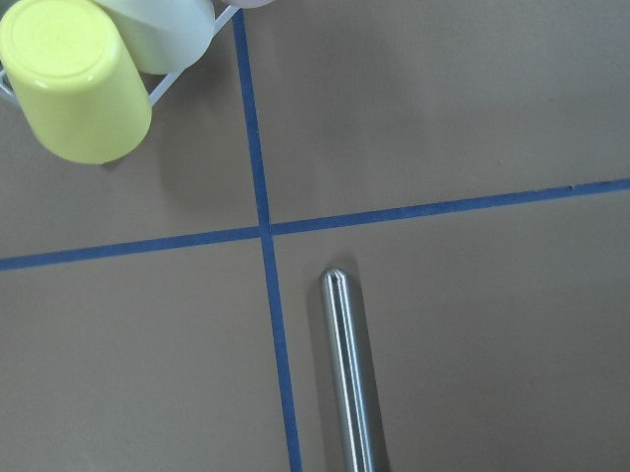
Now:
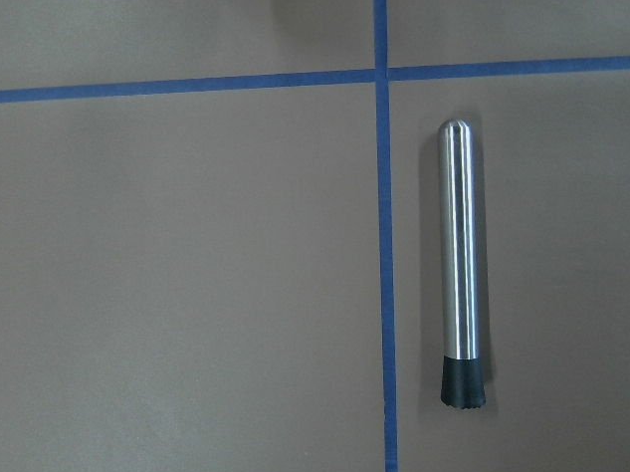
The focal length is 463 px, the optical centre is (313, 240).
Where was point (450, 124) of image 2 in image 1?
[328, 274]
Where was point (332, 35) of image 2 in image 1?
[218, 199]
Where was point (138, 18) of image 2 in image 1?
[33, 195]
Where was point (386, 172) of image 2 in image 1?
[278, 317]
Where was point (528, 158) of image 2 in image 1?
[401, 293]
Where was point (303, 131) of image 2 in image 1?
[198, 287]
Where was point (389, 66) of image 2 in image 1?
[271, 222]
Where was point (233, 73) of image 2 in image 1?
[128, 239]
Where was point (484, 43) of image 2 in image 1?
[351, 197]
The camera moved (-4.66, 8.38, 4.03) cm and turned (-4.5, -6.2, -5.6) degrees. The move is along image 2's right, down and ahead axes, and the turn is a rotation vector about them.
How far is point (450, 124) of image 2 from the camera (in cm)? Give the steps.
In image 1: (328, 274)
Lens distortion: small
Corrected for the turn = (328, 274) rotated by (4.5, 6.2, 5.6) degrees = (377, 242)
Disparity in y = 242 - 124 = 118 px
Pixels from centre = 242 - 240 = 2 px
Depth = (focal length * move down - pixels from centre * move ahead) / disparity = (463 * 8.38 - 2 * 4.03) / 118 = (3879.94 - 8.06) / 118 = 3871.88 / 118 = 32.8 cm
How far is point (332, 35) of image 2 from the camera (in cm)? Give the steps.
In image 1: (218, 199)
Lens distortion: small
Corrected for the turn = (218, 199) rotated by (4.5, 6.2, 5.6) degrees = (275, 156)
Disparity in y = 156 - 35 = 121 px
Pixels from centre = 156 - 240 = -84 px
Depth = (focal length * move down - pixels from centre * move ahead) / disparity = (463 * 8.38 - (-84) * 4.03) / 121 = (3879.94 - (-338.52)) / 121 = 4218.46 / 121 = 34.9 cm
